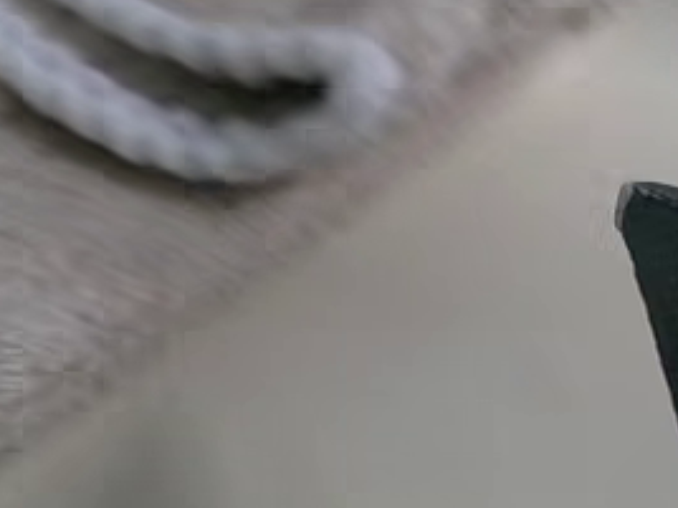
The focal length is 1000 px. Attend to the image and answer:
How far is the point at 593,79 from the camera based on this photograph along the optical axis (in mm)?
211

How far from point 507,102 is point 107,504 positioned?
0.112 meters

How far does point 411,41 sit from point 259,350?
79 mm

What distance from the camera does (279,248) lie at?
16.6cm

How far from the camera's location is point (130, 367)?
0.479ft

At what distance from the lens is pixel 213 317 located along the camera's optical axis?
6.10 inches

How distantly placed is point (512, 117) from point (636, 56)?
3.9 cm

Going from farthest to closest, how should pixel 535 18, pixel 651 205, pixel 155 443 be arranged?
1. pixel 535 18
2. pixel 155 443
3. pixel 651 205

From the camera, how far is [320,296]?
162 mm

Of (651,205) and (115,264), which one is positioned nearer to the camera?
(651,205)

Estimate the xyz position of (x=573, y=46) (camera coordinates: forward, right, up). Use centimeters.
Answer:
(21.6, 4.9, 4.4)

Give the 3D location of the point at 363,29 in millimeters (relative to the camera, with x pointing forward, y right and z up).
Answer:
(198, 5, 45)

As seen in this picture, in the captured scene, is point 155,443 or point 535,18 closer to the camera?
point 155,443

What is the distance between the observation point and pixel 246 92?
182 mm

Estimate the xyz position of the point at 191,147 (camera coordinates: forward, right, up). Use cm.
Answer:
(17.2, -2.6, 1.9)

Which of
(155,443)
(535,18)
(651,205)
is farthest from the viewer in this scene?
(535,18)

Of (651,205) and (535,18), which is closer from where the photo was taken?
(651,205)

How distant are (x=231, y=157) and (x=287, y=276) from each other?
25 mm

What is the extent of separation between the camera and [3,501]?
0.424 ft

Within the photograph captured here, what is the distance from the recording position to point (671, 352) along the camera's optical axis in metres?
0.101

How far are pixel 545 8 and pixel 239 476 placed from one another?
12.9 cm

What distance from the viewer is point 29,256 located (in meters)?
0.153

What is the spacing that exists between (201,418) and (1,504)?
0.030 m
